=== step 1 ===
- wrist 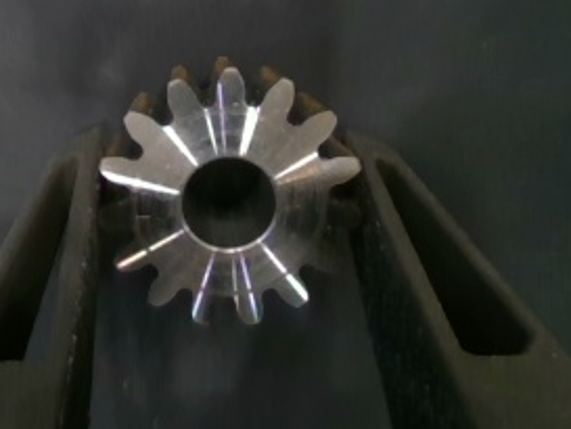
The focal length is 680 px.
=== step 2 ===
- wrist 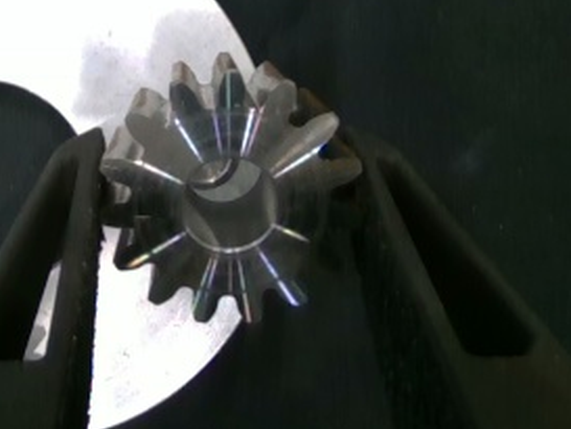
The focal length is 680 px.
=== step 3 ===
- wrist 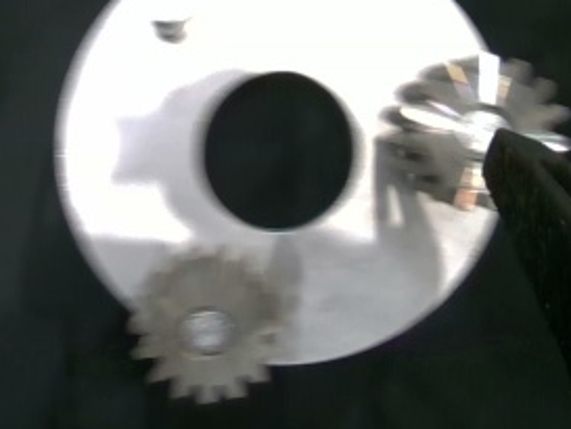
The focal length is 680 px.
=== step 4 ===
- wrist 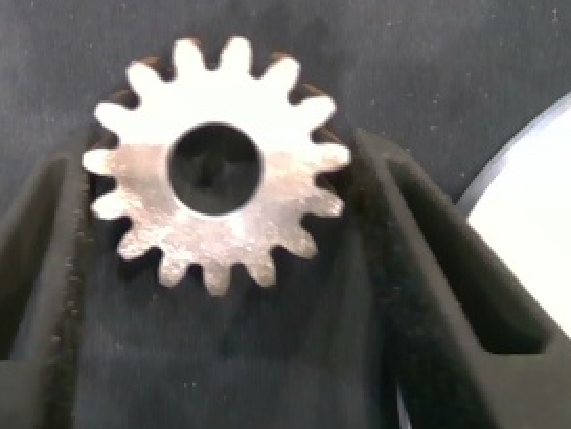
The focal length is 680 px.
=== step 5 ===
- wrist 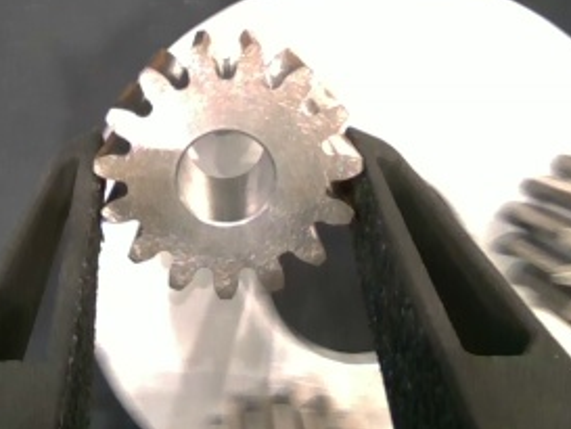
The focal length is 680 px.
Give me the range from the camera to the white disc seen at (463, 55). approx. 6 in
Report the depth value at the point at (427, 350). approx. 3 in
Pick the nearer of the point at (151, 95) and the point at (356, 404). the point at (151, 95)
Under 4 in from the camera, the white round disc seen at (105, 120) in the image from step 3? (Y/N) N
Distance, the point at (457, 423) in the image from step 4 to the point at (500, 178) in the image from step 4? approx. 2 in
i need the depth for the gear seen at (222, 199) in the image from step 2 approx. 4 in
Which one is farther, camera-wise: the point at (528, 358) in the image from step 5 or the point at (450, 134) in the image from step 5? the point at (450, 134) in the image from step 5
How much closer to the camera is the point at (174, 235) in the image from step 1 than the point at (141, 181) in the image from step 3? 4 in
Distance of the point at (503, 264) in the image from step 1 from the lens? approx. 6 in
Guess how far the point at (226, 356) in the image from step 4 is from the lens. approx. 5 in
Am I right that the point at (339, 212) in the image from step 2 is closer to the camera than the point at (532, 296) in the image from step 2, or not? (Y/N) Y
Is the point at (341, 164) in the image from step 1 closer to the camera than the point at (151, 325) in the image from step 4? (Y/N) Y
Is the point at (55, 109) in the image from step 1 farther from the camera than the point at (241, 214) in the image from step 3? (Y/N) N
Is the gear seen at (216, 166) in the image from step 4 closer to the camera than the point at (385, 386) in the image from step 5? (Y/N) N
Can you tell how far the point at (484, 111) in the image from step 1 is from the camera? approx. 6 in
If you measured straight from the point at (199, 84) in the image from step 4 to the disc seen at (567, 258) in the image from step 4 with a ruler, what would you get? approx. 3 in
